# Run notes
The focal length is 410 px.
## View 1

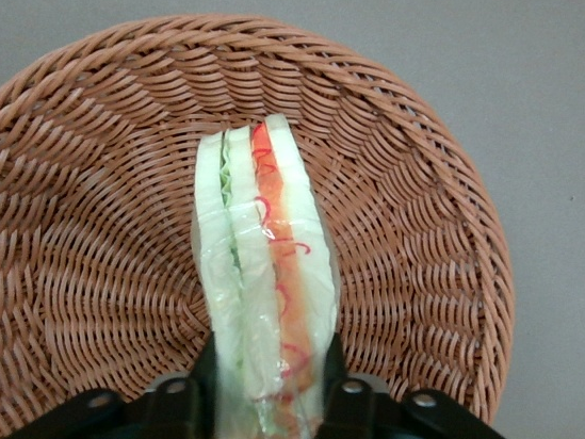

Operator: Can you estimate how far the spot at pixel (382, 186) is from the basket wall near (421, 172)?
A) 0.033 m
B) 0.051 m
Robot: A)
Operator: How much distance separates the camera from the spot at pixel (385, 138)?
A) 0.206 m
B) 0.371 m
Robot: A)
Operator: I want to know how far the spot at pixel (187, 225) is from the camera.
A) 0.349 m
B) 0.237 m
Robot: B)
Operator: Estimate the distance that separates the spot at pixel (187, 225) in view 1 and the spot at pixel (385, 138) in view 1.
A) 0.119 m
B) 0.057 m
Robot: A)
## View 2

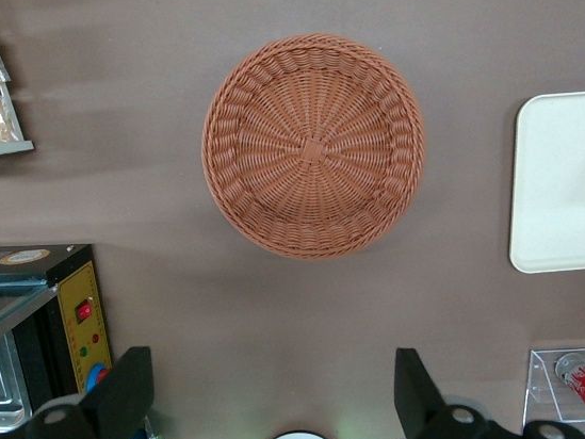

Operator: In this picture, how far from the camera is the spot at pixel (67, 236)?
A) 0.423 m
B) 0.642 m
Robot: B)
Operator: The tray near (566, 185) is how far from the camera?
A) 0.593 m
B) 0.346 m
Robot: A)
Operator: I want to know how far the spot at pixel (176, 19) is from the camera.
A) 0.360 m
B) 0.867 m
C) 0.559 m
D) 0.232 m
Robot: C)
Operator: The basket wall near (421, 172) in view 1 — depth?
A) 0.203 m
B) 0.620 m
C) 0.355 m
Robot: A)
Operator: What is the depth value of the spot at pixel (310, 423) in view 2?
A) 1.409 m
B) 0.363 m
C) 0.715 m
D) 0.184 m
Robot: C)
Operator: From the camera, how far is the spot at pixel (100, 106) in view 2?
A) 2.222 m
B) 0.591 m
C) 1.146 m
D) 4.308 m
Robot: B)
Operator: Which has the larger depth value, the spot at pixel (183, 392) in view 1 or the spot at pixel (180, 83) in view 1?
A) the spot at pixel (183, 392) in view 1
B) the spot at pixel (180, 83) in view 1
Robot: B)
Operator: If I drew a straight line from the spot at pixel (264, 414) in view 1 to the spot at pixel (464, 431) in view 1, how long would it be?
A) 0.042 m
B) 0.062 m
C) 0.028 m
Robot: B)
